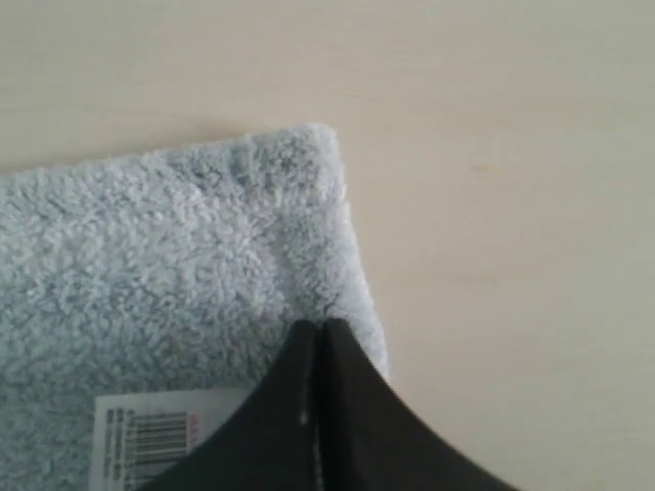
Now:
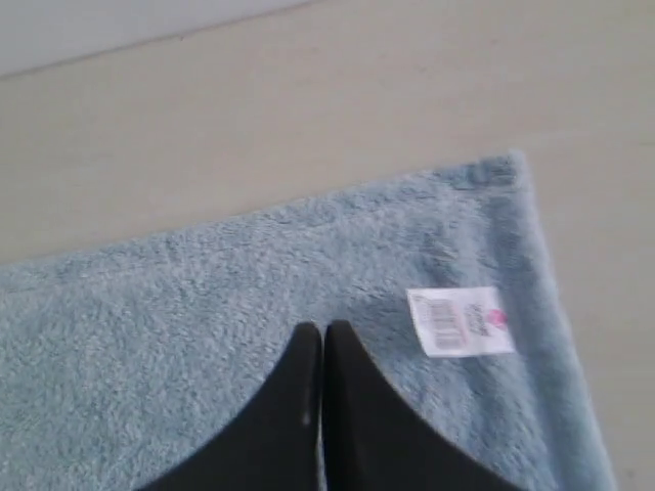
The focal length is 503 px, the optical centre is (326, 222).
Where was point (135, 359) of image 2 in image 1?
out of view
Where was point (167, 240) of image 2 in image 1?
out of view
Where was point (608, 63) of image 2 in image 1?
out of view
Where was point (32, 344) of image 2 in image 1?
out of view
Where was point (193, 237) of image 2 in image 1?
out of view
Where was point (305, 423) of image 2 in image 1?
on the gripper
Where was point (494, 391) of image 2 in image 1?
out of view
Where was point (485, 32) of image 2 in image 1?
out of view
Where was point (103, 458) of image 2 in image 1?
out of view
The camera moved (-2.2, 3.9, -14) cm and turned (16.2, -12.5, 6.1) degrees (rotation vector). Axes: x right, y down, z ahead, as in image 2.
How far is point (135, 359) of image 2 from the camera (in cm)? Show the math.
Match in image 1: out of view, so can't triangulate
Depth by eye ≈ 25.9 cm
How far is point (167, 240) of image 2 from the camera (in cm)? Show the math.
Match in image 1: out of view, so can't triangulate
Depth by eye ≈ 28.6 cm
